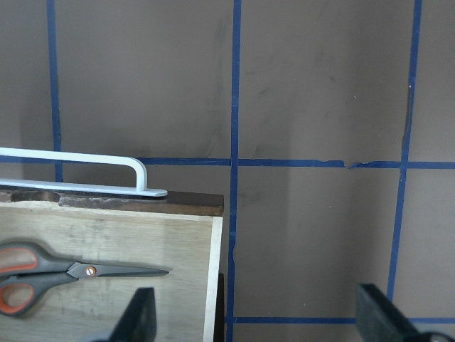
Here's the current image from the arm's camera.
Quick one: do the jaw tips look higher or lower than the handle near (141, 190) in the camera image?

In the camera image, the jaw tips appear lower than the handle near (141, 190).

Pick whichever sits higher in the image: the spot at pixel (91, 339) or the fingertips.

In the image, the fingertips appear higher than the spot at pixel (91, 339).

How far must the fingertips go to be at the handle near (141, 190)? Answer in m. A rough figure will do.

That's about 0.18 m.

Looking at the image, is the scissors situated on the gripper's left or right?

It's left for the scissors.

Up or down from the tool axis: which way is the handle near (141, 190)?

You'd move up.

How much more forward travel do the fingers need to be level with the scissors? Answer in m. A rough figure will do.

0.18 m ahead.

